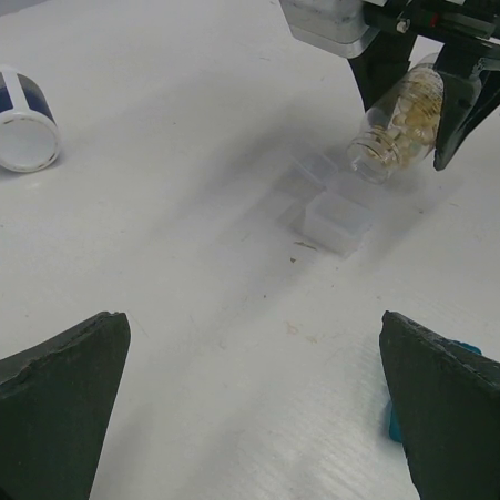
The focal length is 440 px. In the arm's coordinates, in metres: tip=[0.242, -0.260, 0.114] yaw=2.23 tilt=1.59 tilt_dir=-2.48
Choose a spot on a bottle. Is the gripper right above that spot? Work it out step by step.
Bottle: at (399, 128)
Where the gripper would land: (243, 426)
Error right in the picture ≈ 0.096 m
Error up in the picture ≈ 0.173 m
Picture right, in the arm's axes = (cos(yaw), sin(yaw)) = (cos(2.23), sin(2.23)) = (-0.612, 0.790)
Picture up, in the arm's axes = (-sin(yaw), cos(yaw)) = (-0.790, -0.612)
Move = error right * picture right + error up * picture up = 0.096 * (-0.612, 0.790) + 0.173 * (-0.790, -0.612) = (-0.195, -0.030) m
Goal = tip + move = (0.242, -0.260) + (-0.195, -0.030) = (0.047, -0.290) m
Length of the move = sqrt((-0.195)^2 + (-0.030)^2) = 0.197 m
Lined up (within 0.02 m)? 0.197 >= 0.02, so no
